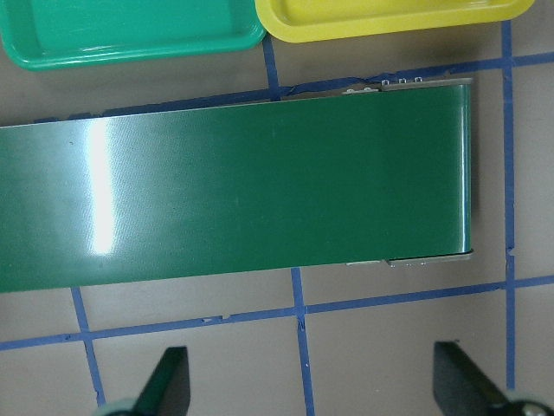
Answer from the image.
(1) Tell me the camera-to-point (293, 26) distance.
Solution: approx. 14.6 in
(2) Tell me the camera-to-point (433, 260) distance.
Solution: approx. 14.6 in
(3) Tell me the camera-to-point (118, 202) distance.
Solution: approx. 14.2 in
